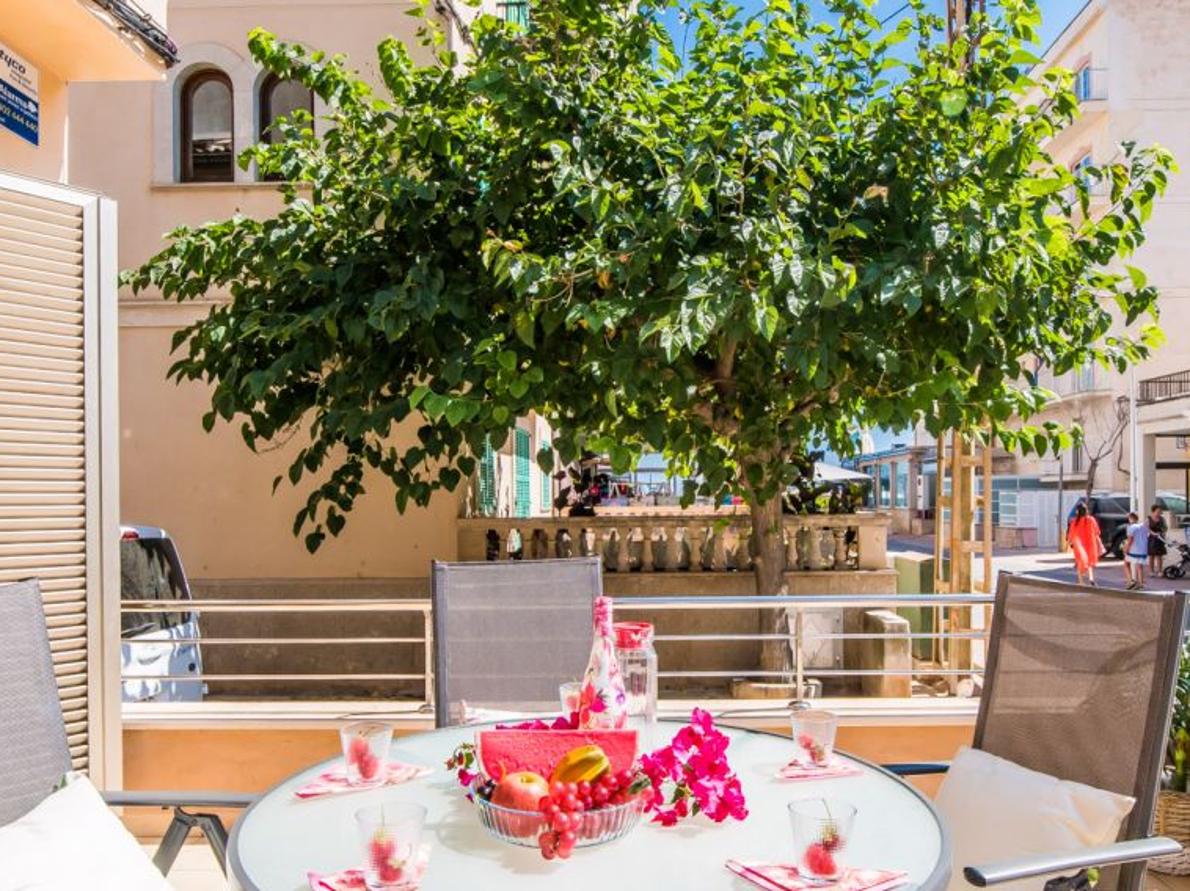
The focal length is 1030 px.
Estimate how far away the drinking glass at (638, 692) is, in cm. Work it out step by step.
Edge pixels: (636, 648), (649, 728)
True span ≈ 17.5 cm
Span in the image = sqrt((649 - 636)^2 + (728 - 648)^2) = 81 px
Distance from the camera = focal length * true span / span in the image = 1030 * 17.5 / 81 = 222.5 cm
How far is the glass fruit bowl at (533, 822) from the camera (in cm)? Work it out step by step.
Edge pixels: (477, 816), (642, 818)
True span ≈ 27.4 cm
Span in the image = sqrt((642 - 477)^2 + (818 - 816)^2) = 165 px
Distance from the camera = focal length * true span / span in the image = 1030 * 27.4 / 165 = 171.0 cm
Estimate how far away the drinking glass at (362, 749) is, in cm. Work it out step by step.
Edge pixels: (365, 722), (365, 785)
True span ≈ 13.0 cm
Span in the image = 785 - 722 = 63 px
Distance from the camera = focal length * true span / span in the image = 1030 * 13.0 / 63 = 212.5 cm
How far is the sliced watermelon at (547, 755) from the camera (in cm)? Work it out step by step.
Edge pixels: (477, 752), (638, 752)
True span ≈ 28.5 cm
Span in the image = 638 - 477 = 161 px
Distance from the camera = focal length * true span / span in the image = 1030 * 28.5 / 161 = 182.3 cm
